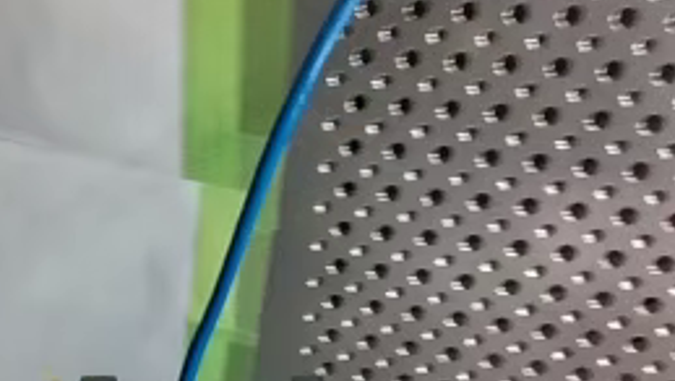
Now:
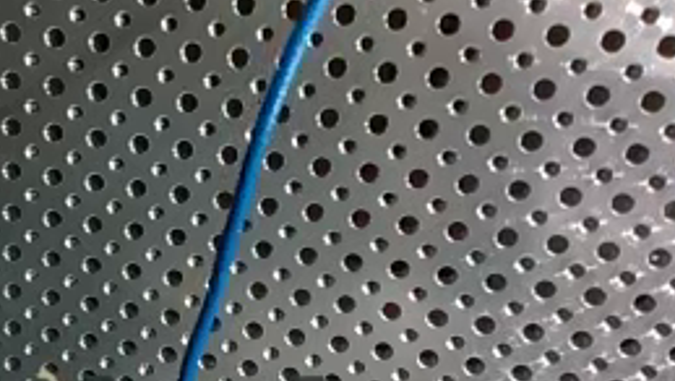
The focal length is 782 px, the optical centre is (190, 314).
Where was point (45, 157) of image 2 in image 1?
[395, 89]
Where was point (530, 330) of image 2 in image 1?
out of view
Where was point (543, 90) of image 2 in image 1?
out of view
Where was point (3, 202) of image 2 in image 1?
[343, 138]
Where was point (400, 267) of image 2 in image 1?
out of view
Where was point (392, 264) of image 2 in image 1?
out of view
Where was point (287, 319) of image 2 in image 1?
[655, 248]
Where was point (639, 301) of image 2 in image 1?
out of view
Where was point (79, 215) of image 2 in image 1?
[426, 147]
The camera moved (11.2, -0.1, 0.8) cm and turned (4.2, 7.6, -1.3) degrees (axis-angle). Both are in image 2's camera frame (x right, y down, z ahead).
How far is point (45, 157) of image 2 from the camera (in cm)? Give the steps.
Match in image 1: (395, 89)
Lens distortion: small
Without the rotation = (395, 89) rotated by (-4.2, -7.6, 1.3) degrees = (289, 158)
Shift in x = 289 − 45 = 244 px
Pixels from centre = 289 − 190 = 99 px
Depth = (focal length × move right − pixels from centre × move ahead) / shift = (782 × 11.2 − 99 × 0.8) / 244 = (8758.4 − 79.2) / 244 = 8679.2 / 244 = 35.6 cm
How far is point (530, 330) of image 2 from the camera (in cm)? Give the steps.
Match in image 1: out of view, so can't triangulate
Depth by eye ≈ 34.7 cm
